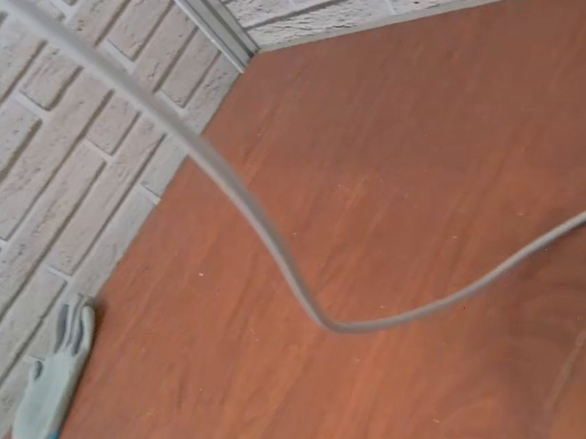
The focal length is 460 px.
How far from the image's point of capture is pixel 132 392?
0.409 meters

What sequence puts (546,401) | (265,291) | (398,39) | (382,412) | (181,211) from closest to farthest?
(546,401), (382,412), (265,291), (398,39), (181,211)

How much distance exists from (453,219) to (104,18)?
1.801ft

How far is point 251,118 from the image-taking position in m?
0.556

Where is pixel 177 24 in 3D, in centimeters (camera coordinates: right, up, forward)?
(-16.9, 26.5, 67.8)

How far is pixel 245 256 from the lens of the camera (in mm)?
407

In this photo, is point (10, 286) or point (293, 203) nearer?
point (293, 203)

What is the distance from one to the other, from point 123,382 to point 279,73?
1.225ft

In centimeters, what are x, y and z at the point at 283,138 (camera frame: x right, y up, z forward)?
(-1.1, 7.8, 47.9)

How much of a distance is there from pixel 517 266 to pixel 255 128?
0.357m

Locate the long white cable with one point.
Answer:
[355,328]

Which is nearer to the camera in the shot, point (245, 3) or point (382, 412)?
point (382, 412)

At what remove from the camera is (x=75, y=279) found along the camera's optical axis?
0.647 m

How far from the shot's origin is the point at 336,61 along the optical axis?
1.593ft

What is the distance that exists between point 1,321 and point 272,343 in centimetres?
46.6

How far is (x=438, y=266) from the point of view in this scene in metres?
0.268

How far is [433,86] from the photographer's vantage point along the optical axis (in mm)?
360

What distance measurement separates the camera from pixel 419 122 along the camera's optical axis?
1.143ft
